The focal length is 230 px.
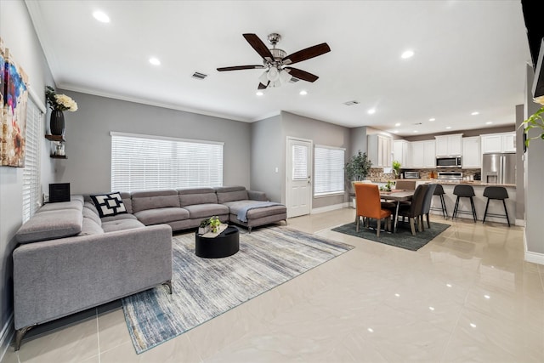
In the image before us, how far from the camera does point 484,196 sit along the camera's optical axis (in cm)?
546

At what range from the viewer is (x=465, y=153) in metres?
7.72

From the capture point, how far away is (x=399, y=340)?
1.70 metres

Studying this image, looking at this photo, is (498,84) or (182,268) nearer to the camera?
(182,268)

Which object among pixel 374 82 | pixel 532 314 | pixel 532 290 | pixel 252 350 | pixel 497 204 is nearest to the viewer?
pixel 252 350

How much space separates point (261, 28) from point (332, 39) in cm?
85

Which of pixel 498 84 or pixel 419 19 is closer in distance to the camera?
pixel 419 19

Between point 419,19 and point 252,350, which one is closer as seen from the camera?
point 252,350

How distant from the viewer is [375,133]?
25.6 feet

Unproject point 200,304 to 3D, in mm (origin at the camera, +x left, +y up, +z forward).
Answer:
(687, -1178, 2176)

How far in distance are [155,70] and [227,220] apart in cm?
314

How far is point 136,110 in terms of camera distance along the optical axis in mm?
4816

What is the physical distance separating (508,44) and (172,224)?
5523mm

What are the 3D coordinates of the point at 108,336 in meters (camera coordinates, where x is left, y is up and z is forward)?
(1.27, -1.20, 1.76)

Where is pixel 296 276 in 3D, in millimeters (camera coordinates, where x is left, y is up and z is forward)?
(-291, -1145, 2738)

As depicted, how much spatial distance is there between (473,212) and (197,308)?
6.70 meters

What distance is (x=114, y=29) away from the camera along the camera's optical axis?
97.9 inches

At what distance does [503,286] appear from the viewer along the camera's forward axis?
2473 millimetres

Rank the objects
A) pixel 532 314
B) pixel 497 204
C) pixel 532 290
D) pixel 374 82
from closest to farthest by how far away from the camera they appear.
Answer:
1. pixel 532 314
2. pixel 532 290
3. pixel 374 82
4. pixel 497 204

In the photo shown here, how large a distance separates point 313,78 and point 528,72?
3.01 m

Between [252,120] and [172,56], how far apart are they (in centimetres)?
362

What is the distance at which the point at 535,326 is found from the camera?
184cm

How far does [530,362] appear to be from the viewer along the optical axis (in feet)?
4.91
